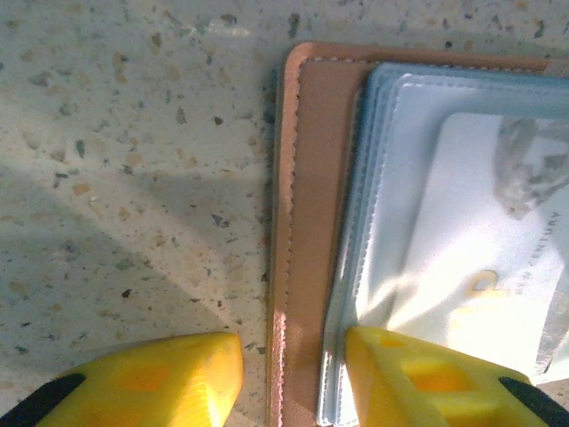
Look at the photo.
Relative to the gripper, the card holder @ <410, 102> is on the right.
